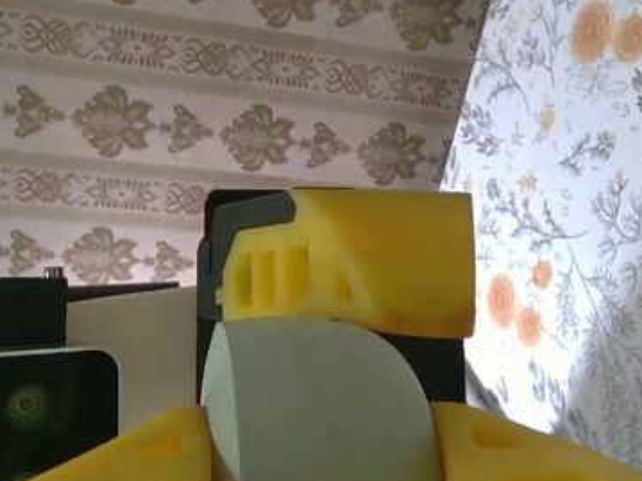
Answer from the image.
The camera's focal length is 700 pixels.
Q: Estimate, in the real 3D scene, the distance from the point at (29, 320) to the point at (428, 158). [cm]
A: About 58.6 cm.
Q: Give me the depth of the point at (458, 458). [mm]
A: About 78 mm.
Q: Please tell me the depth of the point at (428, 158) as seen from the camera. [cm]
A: About 71.4 cm.
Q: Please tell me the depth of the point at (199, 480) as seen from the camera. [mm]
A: About 74 mm.
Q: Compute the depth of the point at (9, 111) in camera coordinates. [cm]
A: About 60.2 cm.
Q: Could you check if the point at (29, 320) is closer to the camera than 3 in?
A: Nope.
